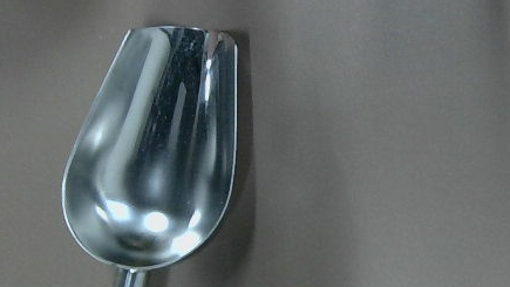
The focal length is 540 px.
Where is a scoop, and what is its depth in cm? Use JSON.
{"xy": [149, 172], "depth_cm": 29.3}
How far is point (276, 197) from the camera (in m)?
0.325
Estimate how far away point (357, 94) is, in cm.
32.1
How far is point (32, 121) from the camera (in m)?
0.348
